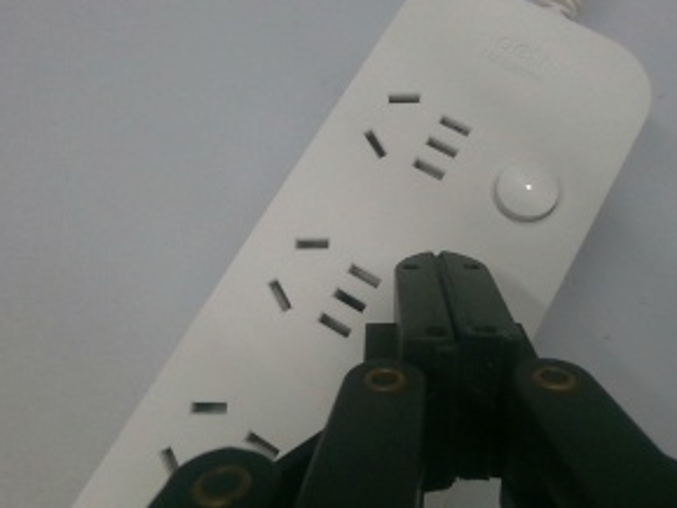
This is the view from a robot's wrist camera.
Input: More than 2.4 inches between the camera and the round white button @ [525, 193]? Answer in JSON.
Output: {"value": true}
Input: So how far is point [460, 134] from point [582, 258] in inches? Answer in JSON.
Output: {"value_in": 2.1}
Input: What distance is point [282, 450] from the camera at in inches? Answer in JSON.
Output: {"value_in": 4.2}
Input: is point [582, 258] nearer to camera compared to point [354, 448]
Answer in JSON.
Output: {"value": false}
